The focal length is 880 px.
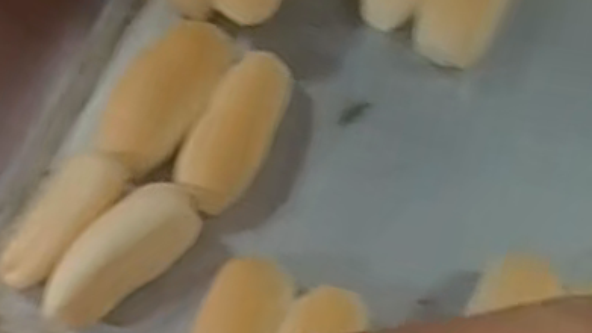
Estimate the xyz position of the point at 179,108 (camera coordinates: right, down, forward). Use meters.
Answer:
(-0.060, -0.030, 0.470)

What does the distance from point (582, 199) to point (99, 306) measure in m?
0.252

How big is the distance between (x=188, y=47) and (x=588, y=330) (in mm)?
313

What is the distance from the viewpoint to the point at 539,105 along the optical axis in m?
0.471

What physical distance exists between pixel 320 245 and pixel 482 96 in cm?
12.3

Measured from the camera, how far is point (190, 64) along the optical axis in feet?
1.546

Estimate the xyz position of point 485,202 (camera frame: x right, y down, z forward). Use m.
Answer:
(0.100, 0.019, 0.457)

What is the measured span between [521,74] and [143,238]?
0.220 metres

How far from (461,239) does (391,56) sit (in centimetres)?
11.2

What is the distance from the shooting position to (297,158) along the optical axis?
0.474 metres

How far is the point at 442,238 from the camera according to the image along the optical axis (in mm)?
451

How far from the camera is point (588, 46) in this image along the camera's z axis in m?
0.475

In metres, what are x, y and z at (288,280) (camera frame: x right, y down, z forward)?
(-0.004, 0.057, 0.440)

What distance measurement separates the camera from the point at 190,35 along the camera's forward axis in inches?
18.51

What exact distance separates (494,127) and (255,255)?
146 mm

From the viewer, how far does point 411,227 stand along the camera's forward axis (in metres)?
0.455

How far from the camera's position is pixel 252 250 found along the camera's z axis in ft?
1.480

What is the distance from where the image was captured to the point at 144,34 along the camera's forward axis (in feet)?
1.657
